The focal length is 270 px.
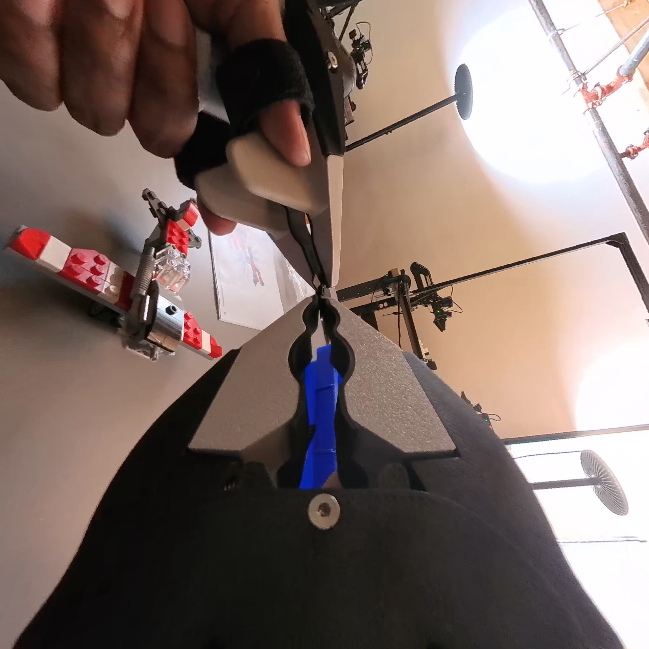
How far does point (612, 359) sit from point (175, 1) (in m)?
3.106

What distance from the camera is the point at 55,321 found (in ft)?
0.419

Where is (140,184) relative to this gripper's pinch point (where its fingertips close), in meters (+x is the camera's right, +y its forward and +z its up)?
(-0.131, 0.042, 0.086)

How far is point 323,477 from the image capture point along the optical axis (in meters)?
0.266

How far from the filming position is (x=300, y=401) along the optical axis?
77 mm

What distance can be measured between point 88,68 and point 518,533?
185 mm

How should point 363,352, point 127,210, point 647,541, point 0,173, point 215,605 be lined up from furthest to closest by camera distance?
1. point 647,541
2. point 127,210
3. point 0,173
4. point 363,352
5. point 215,605

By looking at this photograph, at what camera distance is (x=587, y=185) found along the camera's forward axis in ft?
7.478

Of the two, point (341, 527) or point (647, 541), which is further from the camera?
point (647, 541)

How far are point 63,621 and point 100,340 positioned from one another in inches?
5.30

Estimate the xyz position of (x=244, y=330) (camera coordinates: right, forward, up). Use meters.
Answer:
(-0.080, 0.273, -0.006)

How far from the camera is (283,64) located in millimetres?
107

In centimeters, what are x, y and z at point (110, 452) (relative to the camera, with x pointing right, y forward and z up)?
(-10.6, 13.4, -6.3)

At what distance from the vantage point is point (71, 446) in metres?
0.121

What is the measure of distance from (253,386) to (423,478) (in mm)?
50

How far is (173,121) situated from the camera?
0.118m

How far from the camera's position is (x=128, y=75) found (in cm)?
10.5

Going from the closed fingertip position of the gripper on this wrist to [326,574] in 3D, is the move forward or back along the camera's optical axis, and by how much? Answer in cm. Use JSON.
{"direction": "back", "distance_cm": 11.0}

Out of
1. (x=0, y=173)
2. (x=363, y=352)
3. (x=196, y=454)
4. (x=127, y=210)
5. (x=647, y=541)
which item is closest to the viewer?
(x=196, y=454)

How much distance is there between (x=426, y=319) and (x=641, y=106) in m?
2.368

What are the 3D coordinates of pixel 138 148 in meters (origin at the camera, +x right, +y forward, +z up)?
(-0.139, 0.203, 0.131)

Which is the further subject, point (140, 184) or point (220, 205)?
point (140, 184)

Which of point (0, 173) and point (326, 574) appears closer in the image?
point (326, 574)

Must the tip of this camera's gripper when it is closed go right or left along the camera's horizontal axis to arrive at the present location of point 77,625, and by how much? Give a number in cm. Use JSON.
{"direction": "left", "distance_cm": 3.3}

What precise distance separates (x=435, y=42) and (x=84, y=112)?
4077 mm

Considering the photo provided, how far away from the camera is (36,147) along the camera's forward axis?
13.9 centimetres

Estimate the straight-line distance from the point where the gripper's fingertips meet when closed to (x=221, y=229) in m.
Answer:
0.072
